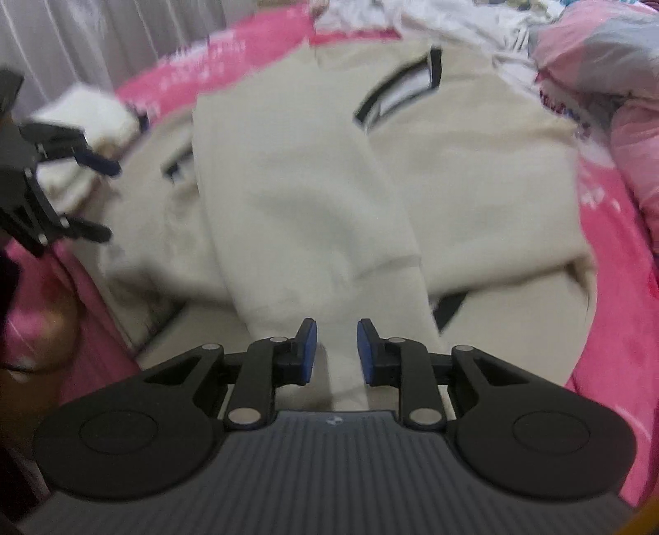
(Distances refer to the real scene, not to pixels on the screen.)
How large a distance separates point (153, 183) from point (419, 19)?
0.53 m

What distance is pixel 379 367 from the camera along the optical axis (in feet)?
0.29

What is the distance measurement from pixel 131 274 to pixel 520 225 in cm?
31.8

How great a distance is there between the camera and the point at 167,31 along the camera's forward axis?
950 mm

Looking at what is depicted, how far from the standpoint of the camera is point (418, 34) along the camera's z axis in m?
0.42

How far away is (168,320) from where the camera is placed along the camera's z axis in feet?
0.69

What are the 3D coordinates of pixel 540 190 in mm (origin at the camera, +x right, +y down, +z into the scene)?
(184, -65, 224)

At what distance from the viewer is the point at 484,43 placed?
39.7cm

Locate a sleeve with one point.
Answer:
[329, 288]

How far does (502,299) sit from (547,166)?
168 millimetres

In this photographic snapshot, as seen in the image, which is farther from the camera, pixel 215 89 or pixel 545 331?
pixel 215 89

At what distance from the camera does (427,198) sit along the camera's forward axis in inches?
9.57

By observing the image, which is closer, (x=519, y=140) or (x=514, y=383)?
(x=514, y=383)

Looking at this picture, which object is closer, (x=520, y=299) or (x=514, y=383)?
(x=514, y=383)

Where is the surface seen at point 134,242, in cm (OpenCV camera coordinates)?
(-18.1, -1.9, 23.5)

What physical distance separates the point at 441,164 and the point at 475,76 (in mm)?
200

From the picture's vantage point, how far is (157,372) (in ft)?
0.23

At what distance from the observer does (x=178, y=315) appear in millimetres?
213
